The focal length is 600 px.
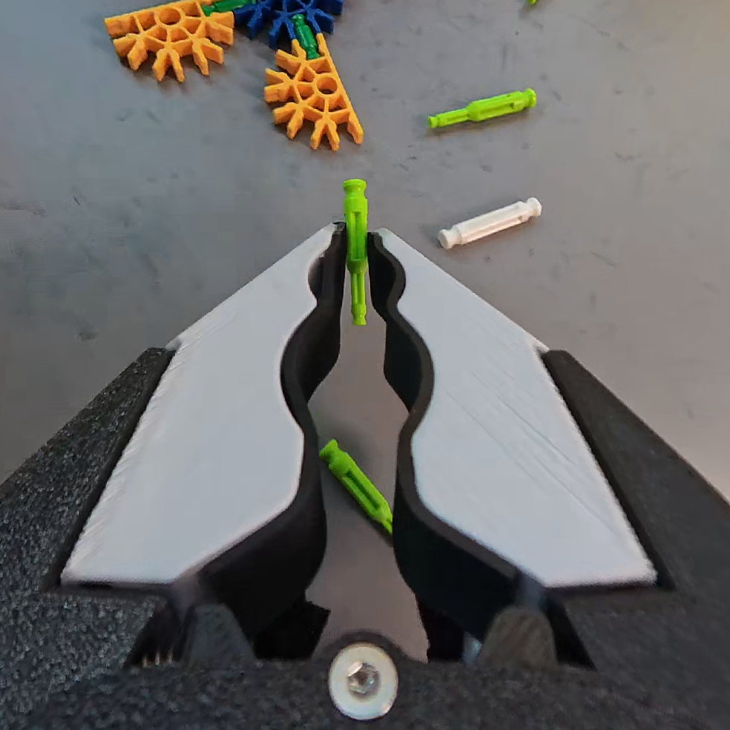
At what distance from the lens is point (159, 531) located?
71 millimetres

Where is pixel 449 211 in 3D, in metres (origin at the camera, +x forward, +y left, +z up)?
(0.181, -0.026, 0.049)

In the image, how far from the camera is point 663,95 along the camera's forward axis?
20.0cm

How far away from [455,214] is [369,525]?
9.4 centimetres

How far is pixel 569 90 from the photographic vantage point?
0.640 feet

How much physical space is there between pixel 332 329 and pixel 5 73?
0.443 feet

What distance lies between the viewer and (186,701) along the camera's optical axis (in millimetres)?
54

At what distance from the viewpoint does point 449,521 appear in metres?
0.072

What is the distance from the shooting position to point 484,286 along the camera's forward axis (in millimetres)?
179

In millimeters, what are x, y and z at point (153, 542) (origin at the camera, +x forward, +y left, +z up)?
(70, 24, -19)

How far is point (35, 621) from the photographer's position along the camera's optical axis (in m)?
0.063

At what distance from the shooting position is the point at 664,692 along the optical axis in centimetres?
5.9

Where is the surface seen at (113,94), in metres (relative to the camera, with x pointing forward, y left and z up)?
(0.172, 0.076, 0.083)

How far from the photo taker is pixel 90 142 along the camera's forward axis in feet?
0.553
